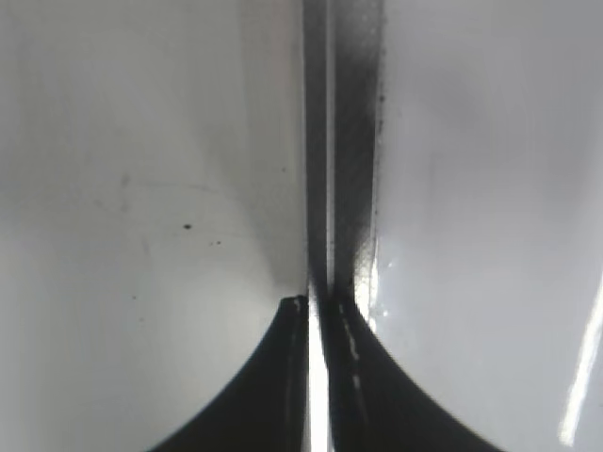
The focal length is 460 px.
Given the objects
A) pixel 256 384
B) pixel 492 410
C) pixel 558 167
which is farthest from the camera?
pixel 492 410

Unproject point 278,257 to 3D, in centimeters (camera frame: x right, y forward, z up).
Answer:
(-0.6, 11.1, -1.1)

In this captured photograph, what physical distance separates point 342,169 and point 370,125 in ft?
0.036

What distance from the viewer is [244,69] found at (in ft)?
0.300

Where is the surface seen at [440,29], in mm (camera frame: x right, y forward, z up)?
(26, 88, 34)

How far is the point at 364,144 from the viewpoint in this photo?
0.097 m

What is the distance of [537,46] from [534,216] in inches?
1.43

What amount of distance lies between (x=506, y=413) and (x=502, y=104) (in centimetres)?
8.7

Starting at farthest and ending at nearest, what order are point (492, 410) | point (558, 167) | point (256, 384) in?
1. point (492, 410)
2. point (558, 167)
3. point (256, 384)

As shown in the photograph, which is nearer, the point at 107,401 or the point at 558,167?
the point at 558,167

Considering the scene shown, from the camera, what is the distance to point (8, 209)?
107mm

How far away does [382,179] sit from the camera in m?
0.100

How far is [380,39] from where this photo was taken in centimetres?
8.8

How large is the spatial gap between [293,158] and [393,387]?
0.049 metres

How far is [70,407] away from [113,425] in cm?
1.3

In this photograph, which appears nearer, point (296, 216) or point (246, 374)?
point (246, 374)

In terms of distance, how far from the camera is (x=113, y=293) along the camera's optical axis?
11.6 centimetres

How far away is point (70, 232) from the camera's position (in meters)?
0.109

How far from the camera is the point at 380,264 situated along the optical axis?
0.356 feet

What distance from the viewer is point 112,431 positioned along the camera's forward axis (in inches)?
5.30

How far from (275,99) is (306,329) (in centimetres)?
5.0

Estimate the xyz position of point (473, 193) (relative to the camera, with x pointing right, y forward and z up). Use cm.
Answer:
(3.8, 10.2, 0.4)

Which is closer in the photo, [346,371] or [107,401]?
[346,371]
